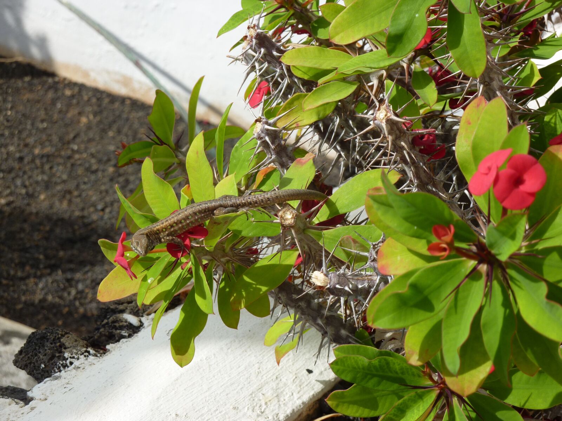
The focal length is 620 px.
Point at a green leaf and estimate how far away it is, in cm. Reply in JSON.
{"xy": [418, 294], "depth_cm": 29.3}
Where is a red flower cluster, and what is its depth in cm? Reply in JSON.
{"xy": [509, 179], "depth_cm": 27.5}
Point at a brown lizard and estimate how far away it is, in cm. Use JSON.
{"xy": [208, 212], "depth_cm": 38.4}
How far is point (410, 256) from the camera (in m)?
0.318
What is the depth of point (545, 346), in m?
0.314
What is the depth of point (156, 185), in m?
0.400
